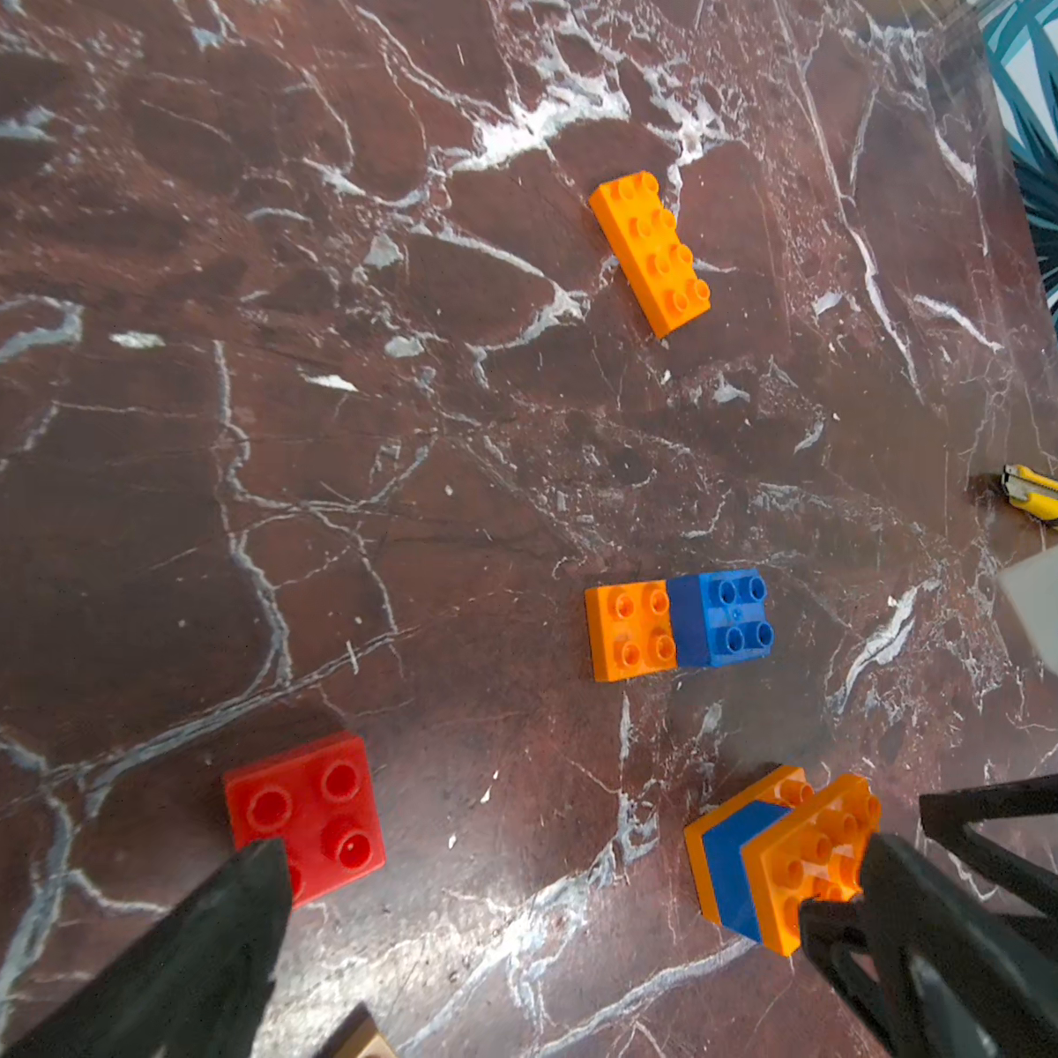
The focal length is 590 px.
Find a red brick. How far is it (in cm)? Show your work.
Pixel: (304, 825)
Endpoints: (285, 753), (334, 890)
Size in pixels = √((334 − 285)² + (890 − 753)²) = 145 px
True size ≈ 3.4 cm
Distance = focal length × true size / size in pixels = 590 × 3.4 / 145 = 13.8 cm
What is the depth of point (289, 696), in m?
0.165
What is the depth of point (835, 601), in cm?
30.3
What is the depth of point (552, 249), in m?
0.243
